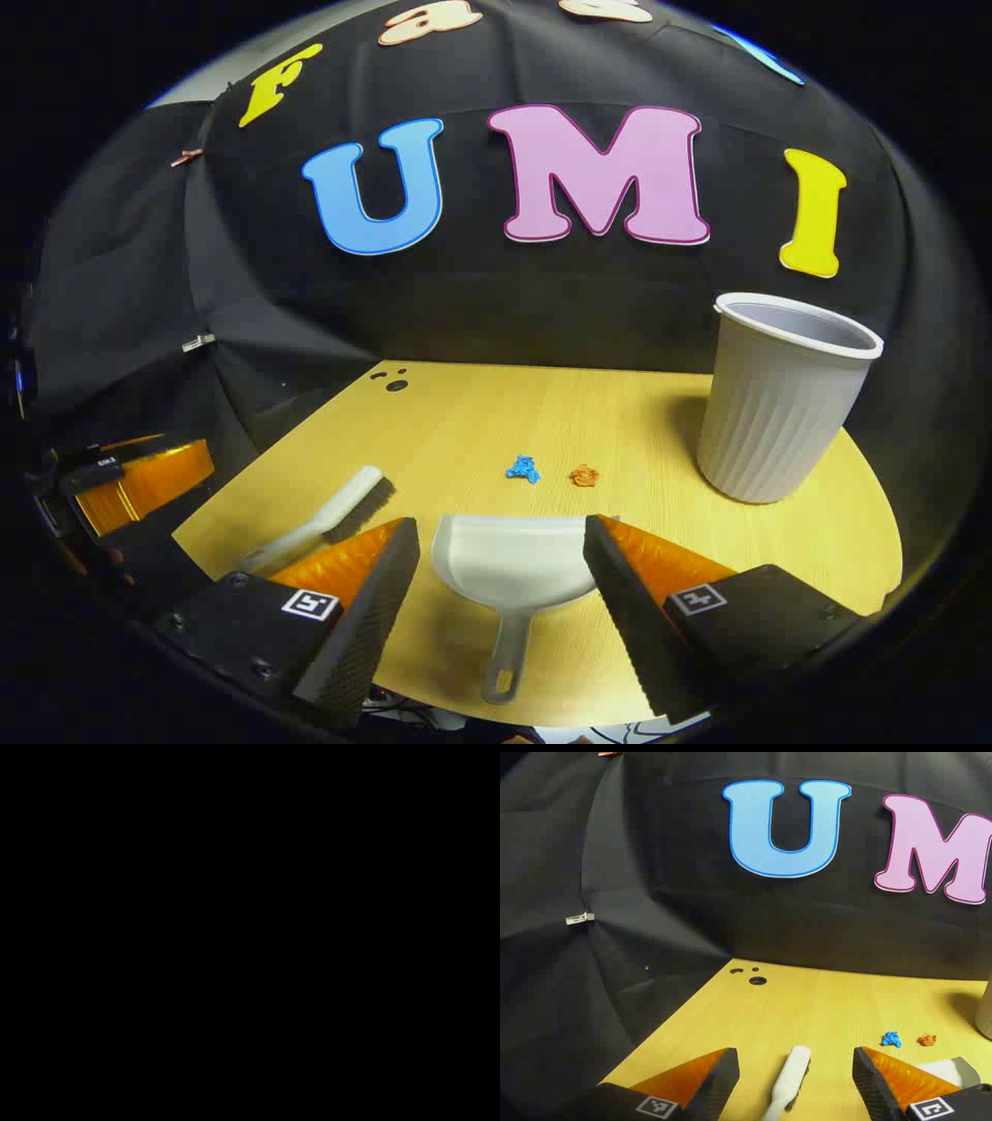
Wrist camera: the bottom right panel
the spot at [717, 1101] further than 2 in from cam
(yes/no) Yes.
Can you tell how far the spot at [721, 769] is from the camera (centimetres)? 53.5 cm.
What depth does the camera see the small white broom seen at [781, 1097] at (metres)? 0.258 m.
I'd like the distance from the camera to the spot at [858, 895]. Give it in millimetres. 583 mm.
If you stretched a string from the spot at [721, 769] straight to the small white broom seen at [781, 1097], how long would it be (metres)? 0.846 m.
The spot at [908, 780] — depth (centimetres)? 38.8 cm.
